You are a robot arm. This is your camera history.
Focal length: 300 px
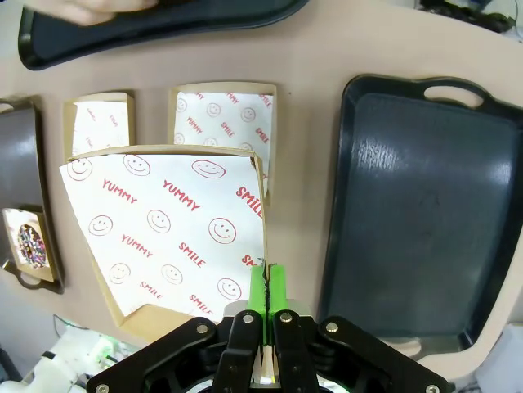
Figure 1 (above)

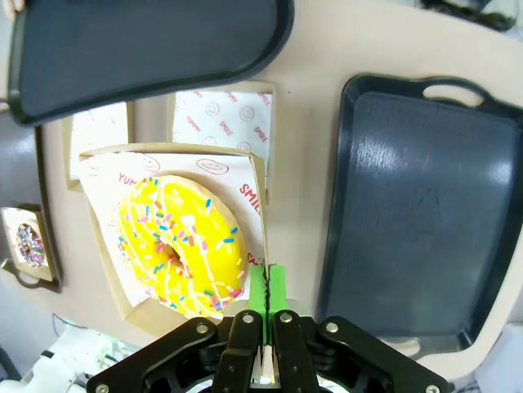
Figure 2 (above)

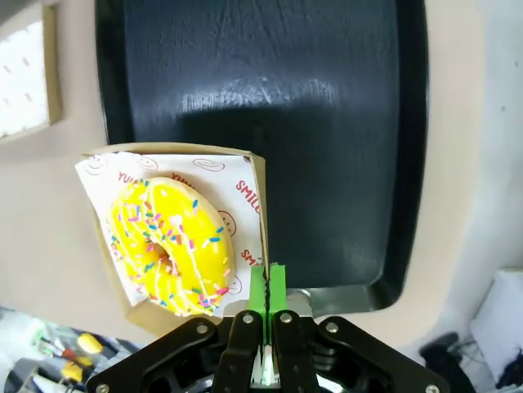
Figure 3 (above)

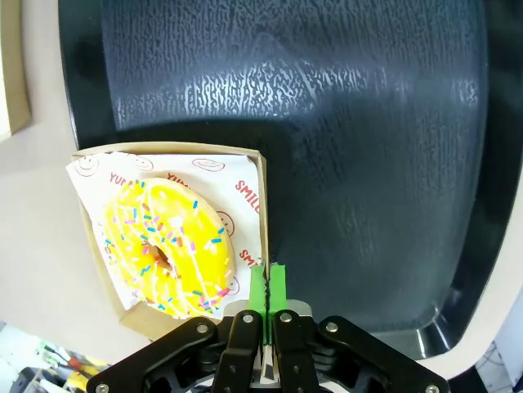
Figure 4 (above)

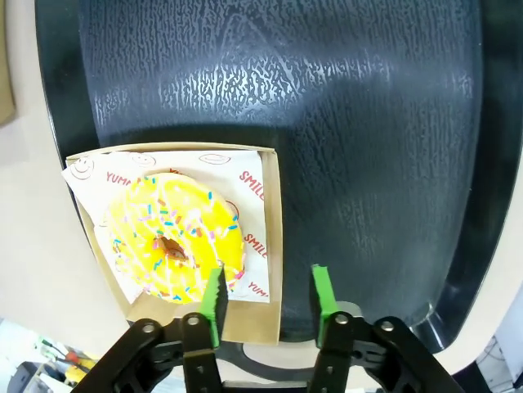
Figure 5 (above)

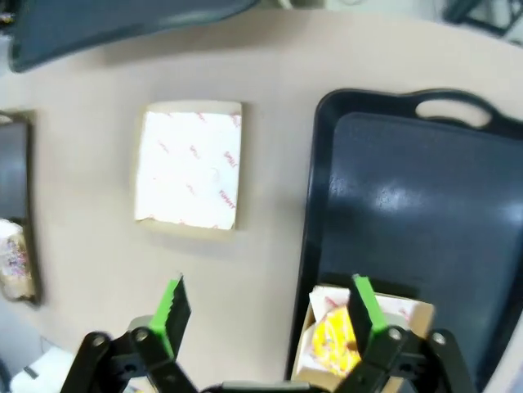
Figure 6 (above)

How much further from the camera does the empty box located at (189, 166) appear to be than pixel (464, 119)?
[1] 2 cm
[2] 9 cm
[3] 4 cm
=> [2]
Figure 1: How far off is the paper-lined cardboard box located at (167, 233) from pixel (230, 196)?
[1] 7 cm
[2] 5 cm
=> [2]
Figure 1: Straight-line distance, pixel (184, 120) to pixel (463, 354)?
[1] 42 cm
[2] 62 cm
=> [2]
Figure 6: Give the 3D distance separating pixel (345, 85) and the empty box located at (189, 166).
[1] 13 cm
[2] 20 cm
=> [2]
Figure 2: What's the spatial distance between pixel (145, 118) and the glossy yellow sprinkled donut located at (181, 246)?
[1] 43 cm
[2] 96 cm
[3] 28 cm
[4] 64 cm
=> [3]
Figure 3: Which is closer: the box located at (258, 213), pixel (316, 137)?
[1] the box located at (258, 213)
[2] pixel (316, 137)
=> [1]
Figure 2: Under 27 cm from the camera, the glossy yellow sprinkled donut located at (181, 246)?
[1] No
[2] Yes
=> [2]
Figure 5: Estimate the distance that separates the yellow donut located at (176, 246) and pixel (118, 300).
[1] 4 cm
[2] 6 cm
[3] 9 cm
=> [3]
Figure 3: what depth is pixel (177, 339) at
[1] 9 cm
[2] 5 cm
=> [1]
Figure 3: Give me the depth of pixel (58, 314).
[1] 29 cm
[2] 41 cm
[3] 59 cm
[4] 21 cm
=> [2]
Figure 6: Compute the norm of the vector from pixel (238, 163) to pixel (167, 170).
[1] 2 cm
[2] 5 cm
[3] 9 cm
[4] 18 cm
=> [3]
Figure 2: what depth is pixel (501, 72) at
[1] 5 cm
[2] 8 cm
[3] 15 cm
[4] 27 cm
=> [4]
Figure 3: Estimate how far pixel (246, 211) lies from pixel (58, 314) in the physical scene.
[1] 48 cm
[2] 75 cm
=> [1]
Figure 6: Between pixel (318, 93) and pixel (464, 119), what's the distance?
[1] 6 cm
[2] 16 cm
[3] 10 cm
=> [2]
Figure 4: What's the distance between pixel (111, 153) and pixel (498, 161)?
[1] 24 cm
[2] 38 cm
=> [1]
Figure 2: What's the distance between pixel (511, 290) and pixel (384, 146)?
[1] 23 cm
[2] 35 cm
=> [2]
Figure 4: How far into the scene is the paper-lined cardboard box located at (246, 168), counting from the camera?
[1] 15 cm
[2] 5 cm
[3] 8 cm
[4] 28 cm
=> [1]
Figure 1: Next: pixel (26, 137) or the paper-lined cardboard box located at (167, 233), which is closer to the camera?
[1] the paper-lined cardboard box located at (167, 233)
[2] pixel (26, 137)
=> [1]
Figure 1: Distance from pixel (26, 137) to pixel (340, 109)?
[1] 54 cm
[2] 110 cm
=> [1]
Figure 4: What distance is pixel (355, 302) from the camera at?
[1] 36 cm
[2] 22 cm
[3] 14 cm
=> [2]
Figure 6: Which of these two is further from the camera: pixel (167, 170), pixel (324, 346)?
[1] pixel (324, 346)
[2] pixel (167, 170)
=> [2]
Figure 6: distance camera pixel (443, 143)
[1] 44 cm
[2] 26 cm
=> [2]
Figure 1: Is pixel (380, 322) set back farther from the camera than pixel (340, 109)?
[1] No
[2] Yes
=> [2]
